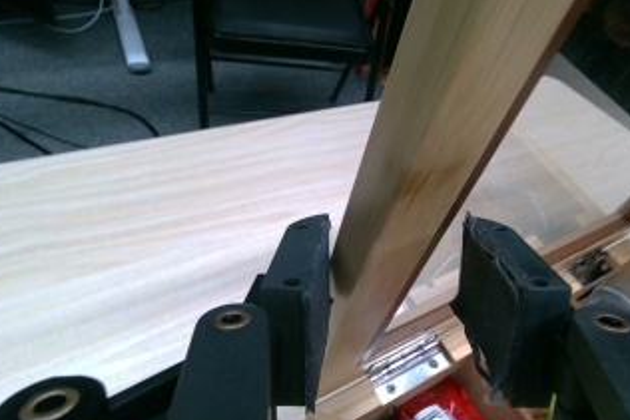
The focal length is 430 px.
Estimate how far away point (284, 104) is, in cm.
149.2
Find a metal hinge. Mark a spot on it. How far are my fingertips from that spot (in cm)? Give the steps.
Where the fingertips would meet: pixel (397, 259), depth: about 11.4 cm
Metal hinge: pixel (397, 375), depth: about 18.0 cm
Forward = object depth - fingertip depth = 18.0 - 11.4 = 6.6 cm
Right of the fingertips: about 0.6 cm
Down from the fingertips: about 5.3 cm
Total distance = sqrt(forward^2 + right^2 + down^2) = sqrt(6.6^2 + 0.6^2 + 5.3^2) = 8.5 cm
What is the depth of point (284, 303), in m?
0.075
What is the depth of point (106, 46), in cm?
149.7
